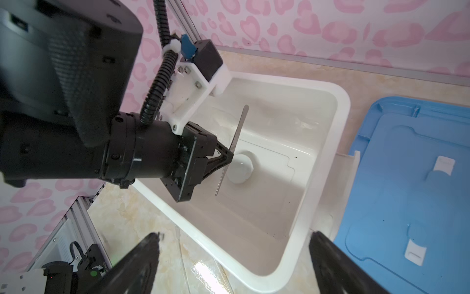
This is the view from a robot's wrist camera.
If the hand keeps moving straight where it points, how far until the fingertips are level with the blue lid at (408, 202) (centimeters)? 13.2 centimeters ahead.
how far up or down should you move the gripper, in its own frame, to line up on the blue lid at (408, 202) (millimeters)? The up/down move of the end effector in its own frame that lines it up with the blue lid at (408, 202) is 103 millimeters down.
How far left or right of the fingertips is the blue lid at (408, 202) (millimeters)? 281 millimeters to the right to line up with the blue lid at (408, 202).
